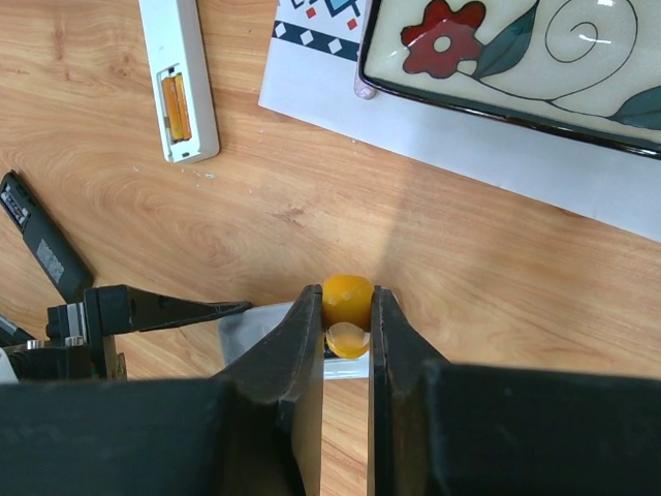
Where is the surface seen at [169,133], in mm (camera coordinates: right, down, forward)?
(-110, -78, 307)

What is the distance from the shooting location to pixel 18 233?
1.478 feet

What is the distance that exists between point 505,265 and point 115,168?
311 millimetres

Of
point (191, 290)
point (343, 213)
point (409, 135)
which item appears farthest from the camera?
point (191, 290)

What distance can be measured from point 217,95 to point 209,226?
9.2 centimetres

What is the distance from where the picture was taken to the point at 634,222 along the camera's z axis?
190mm

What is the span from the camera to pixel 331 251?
0.274 meters

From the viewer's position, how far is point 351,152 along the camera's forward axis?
0.857 ft

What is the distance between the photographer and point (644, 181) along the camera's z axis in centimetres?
18.6

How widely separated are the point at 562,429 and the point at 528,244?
0.673 ft

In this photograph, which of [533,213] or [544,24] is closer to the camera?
[544,24]

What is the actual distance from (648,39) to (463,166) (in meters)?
0.090

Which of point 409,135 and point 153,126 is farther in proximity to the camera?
point 153,126

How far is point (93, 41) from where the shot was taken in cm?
36.7

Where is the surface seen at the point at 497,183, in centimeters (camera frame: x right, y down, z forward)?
(8.2, -3.2, 21.6)

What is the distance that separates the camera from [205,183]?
0.320 meters

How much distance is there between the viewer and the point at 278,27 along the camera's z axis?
0.265 metres
